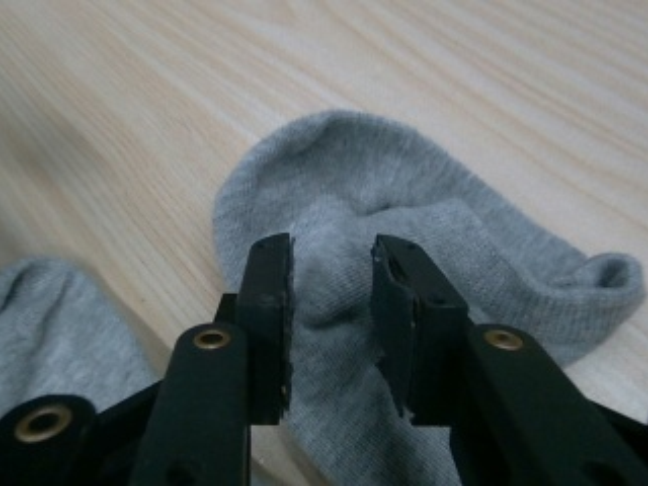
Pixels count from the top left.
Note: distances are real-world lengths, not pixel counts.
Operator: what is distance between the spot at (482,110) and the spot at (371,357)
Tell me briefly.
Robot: Roughly 9.2 cm in a straight line.
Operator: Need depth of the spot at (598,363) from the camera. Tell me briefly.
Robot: Close to 11.5 cm.
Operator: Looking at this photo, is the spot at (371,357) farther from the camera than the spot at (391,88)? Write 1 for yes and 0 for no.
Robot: 0
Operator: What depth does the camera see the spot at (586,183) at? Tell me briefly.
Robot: 13.6 cm from the camera.
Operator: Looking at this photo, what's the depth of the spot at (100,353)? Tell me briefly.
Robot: About 10.9 cm from the camera.
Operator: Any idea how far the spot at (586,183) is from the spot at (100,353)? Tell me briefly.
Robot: Just about 14.6 cm.
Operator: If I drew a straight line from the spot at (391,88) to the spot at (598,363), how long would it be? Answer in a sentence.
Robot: I'd say 10.2 cm.
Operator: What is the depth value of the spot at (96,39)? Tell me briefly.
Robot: Around 16.5 cm.
